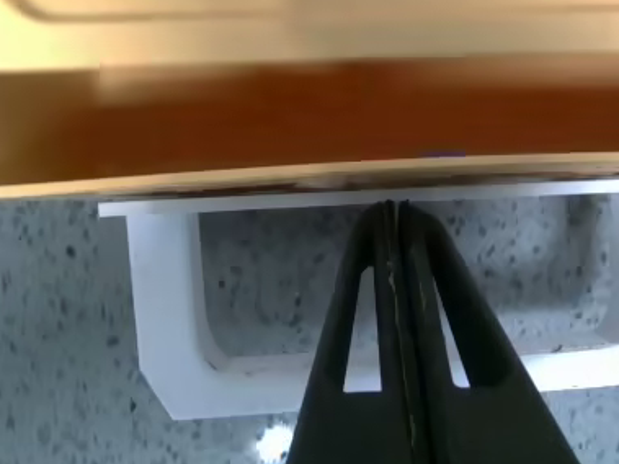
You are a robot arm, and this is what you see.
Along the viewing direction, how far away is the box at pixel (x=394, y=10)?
About 3.8 in from the camera.
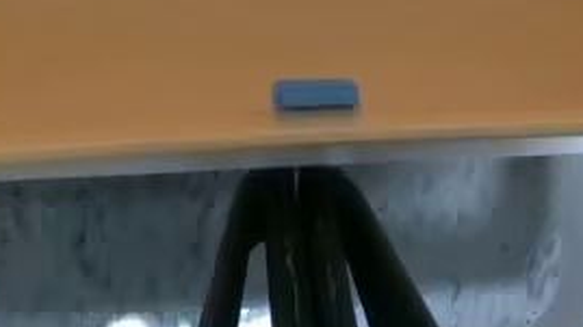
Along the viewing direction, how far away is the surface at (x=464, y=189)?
About 6.8 in from the camera.
